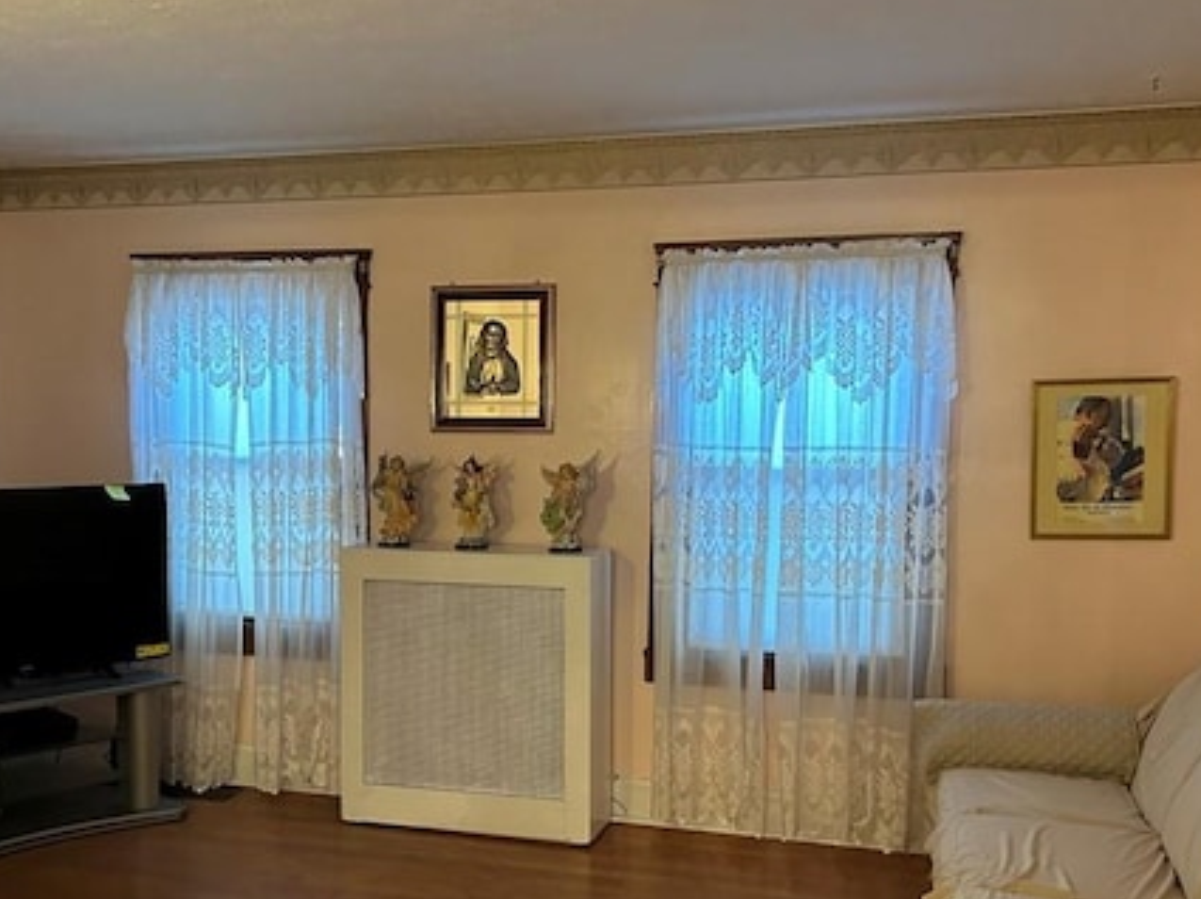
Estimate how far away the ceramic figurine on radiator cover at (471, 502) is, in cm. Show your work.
Endpoints: (473, 454), (473, 550)
Physical span ≈ 35.0 cm
Span in pixels = 550 − 454 = 96 px
Focal length ≈ 1370 px
Distance = focal length × physical span ÷ span in pixels = 1370 × 35.0 ÷ 96 = 499.5 cm
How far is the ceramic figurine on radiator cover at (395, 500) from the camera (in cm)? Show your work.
Endpoints: (399, 454), (391, 547)
Physical span ≈ 34.1 cm
Span in pixels = √((399 − 391)² + (547 − 454)²) = 93 px
Distance = focal length × physical span ÷ span in pixels = 1370 × 34.1 ÷ 93 = 502.3 cm
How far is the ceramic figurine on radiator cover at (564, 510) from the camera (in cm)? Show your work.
Endpoints: (568, 461), (564, 552)
Physical span ≈ 32.2 cm
Span in pixels = √((568 − 564)² + (552 − 461)²) = 91 px
Distance = focal length × physical span ÷ span in pixels = 1370 × 32.2 ÷ 91 = 484.8 cm
